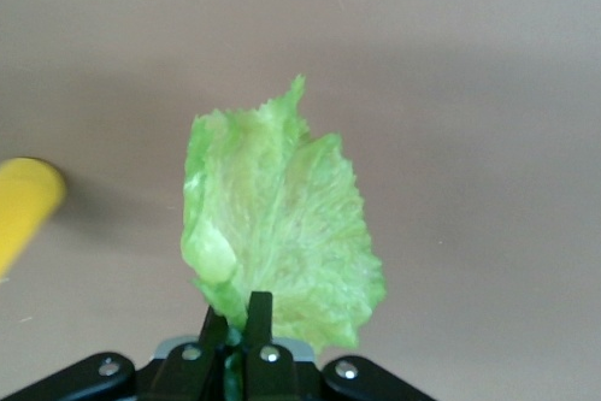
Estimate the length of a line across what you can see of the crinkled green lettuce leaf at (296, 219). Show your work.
Actual size ≈ 6.7 cm
Endpoints: (183, 255), (361, 200)
Apparent size = √((361 − 183)² + (255 − 200)²) = 186 px
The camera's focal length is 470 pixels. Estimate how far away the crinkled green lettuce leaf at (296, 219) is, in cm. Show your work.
Depth = focal length × actual size / apparent size = 470 × 6.7 / 186 = 16.9 cm
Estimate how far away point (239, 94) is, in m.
0.323
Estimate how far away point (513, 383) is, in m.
0.449
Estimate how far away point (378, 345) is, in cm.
41.9
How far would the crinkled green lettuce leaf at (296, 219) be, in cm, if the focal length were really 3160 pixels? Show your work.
Depth = focal length × actual size / apparent size = 3160 × 6.7 / 186 = 113.8 cm
